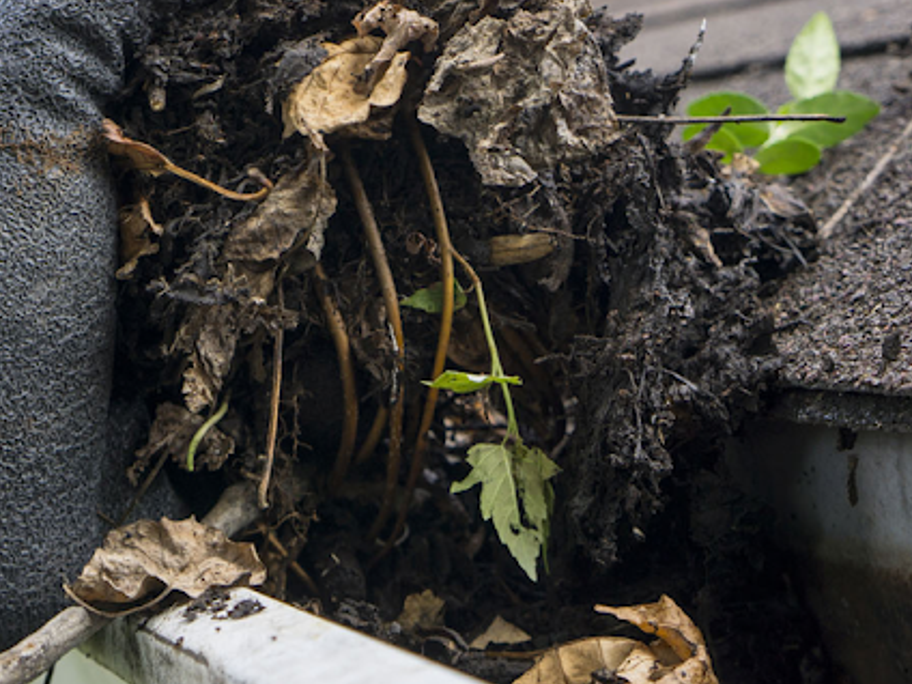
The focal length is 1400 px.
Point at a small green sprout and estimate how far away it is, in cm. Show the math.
Position in the image: (805, 102)
Edge pixels: (713, 151), (837, 76)
Apparent span = sqrt((837 - 713)**2 + (151 - 76)**2) = 145 px
Real span ~ 3.7 cm
Distance = focal length * real span / apparent span = 1400 * 3.7 / 145 = 35.7 cm
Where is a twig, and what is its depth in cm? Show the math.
Position in the image: (444, 312)
Edge pixels: (401, 519), (418, 127)
Apparent span = sqrt((418 - 401)**2 + (519 - 127)**2) = 392 px
Real span ~ 8.1 cm
Distance = focal length * real span / apparent span = 1400 * 8.1 / 392 = 28.9 cm
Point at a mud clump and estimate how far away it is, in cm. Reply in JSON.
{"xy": [409, 201], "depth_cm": 30.5}
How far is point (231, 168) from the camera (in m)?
0.296
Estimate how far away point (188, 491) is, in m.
0.309
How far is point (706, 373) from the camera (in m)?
0.283
